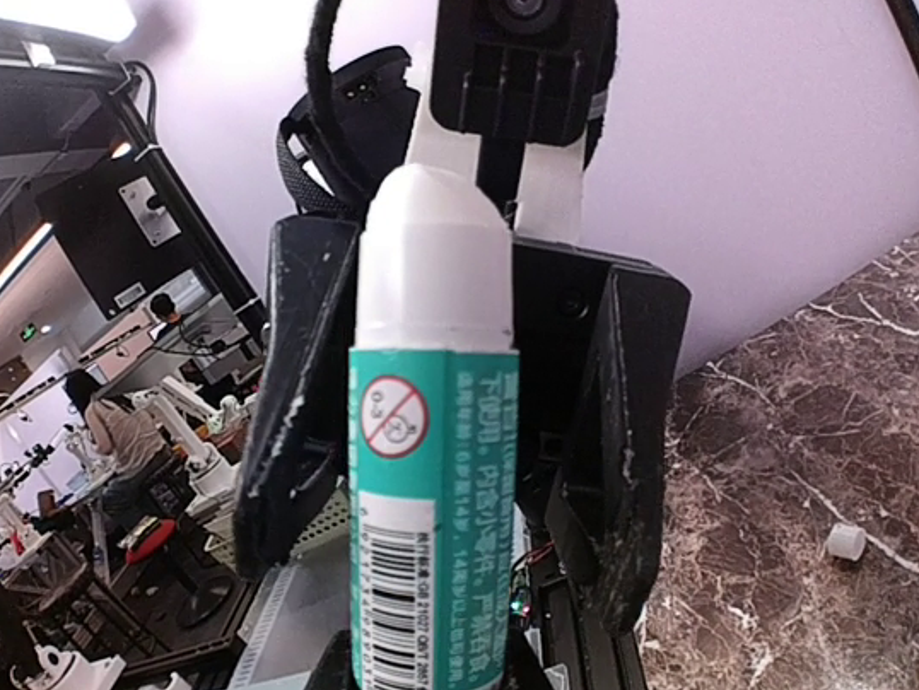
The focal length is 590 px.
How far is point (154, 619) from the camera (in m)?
2.81
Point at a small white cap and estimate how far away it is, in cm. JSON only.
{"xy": [844, 543], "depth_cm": 32.7}
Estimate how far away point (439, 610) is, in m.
0.07
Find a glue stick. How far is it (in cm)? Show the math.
Pixel: (434, 376)
Opposite edges: (349, 462), (515, 466)
Span in pixels = sqrt((515 - 349)^2 + (466 - 462)^2) = 166 px
True span: about 2.2 cm
Depth = focal length * true span / span in pixels = 590 * 2.2 / 166 = 7.8 cm
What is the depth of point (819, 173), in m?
0.63
